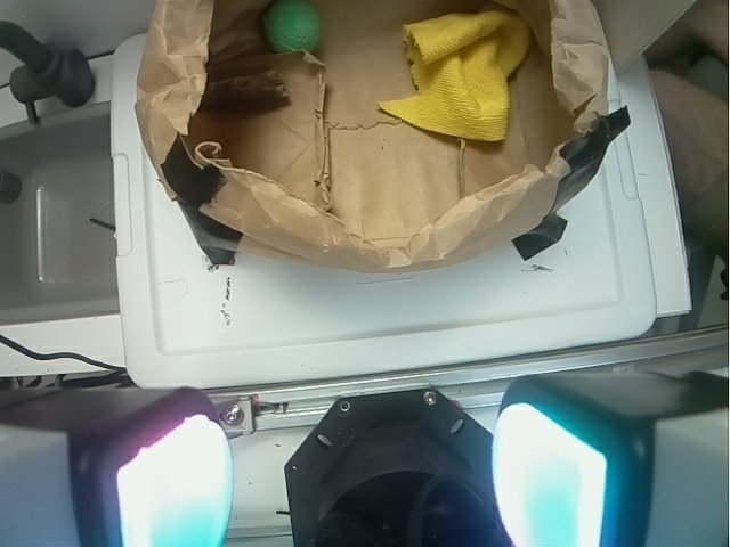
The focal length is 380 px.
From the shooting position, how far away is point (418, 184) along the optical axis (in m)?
0.28

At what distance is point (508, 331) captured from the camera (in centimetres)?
27.2

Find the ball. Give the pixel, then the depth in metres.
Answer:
[292, 25], 0.260 metres

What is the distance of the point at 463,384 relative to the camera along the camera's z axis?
0.27 m

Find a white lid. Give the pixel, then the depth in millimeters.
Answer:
(376,308), 277 millimeters

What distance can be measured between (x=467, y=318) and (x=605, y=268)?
0.372 ft

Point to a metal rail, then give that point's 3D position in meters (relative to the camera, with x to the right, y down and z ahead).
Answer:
[456,381], at (0.080, 0.074, 0.272)

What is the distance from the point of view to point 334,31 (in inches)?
11.20

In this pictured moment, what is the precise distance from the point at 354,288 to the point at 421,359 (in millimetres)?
71

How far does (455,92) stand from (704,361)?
283mm

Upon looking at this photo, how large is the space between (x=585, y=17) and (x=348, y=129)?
165 mm

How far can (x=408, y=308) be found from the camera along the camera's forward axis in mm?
276

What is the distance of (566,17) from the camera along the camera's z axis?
183mm

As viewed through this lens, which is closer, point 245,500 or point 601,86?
point 601,86

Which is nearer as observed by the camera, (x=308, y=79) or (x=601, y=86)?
(x=601, y=86)

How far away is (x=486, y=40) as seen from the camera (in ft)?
0.84

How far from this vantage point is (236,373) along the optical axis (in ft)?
0.90

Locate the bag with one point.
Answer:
(376, 233)

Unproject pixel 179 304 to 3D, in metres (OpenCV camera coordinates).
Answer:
(-0.126, 0.020, 0.281)

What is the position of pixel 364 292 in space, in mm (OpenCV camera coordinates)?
(13, 10, 278)
